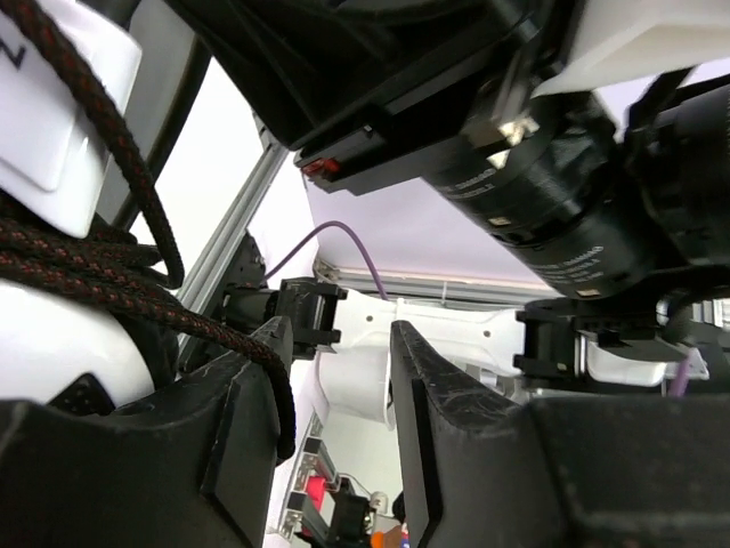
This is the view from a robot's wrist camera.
As seen in the photo, which lies farther from the camera: pixel 564,163 or pixel 341,393?
Pixel 341,393
Please determine how far apart pixel 356,381 and pixel 280,429 are.
0.768 m
How far apart are pixel 341,393 and pixel 371,230 in real space, point to point?
0.345 m
Which one's nearer, pixel 280,429 or pixel 32,110?
Pixel 32,110
Depth to pixel 356,381, please.
0.882 m
I'm trying to figure out if pixel 371,230 or pixel 638,247 is closer to the camera. Which?
Pixel 638,247
